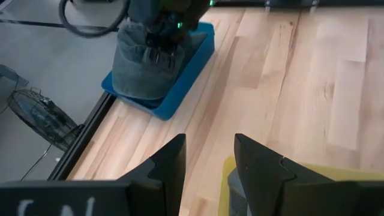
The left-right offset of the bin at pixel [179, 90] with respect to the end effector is 0.042 m to the left.
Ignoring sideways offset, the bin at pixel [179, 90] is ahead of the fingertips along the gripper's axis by 0.316 m.
